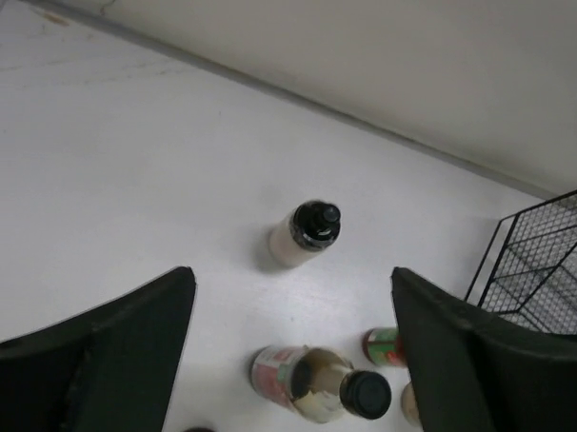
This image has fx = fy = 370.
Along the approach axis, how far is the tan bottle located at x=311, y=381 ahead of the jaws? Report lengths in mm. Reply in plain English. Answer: Counting only the direction the gripper points, the tan bottle located at x=311, y=381 is ahead of the jaw tips by 17 millimeters.
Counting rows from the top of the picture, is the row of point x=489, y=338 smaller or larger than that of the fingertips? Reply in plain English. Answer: The row number is larger for point x=489, y=338.
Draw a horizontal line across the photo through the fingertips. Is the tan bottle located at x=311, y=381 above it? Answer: No.
